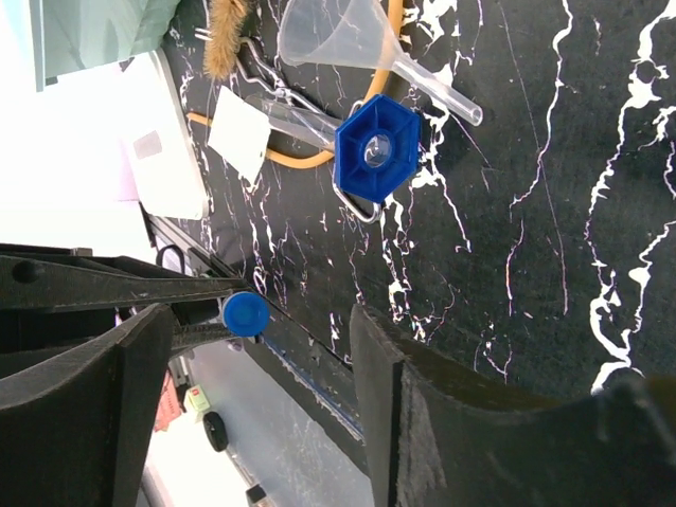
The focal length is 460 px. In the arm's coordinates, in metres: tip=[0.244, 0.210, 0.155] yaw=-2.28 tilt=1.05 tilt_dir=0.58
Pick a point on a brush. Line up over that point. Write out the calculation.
Brush: pixel (217, 62)
Going straight down, the gripper lands at: (527, 200)
Offset right in the image ≈ -0.272 m
Offset up in the image ≈ 0.009 m
Image right, in the arm's axes = (cos(yaw), sin(yaw)) = (cos(-2.28), sin(-2.28)) = (-0.651, -0.759)
Image up, in the arm's axes = (-sin(yaw), cos(yaw)) = (0.759, -0.651)
Move = offset right × image right + offset up × image up = -0.272 × (-0.651, -0.759) + 0.009 × (0.759, -0.651) = (0.184, 0.201) m
New position = tip + move = (0.244, 0.210) + (0.184, 0.201) = (0.428, 0.411) m
Length of the move = √(0.184² + 0.201²) = 0.273 m
Already lined up (within 0.02 m)? 0.273 ≥ 0.02, so no
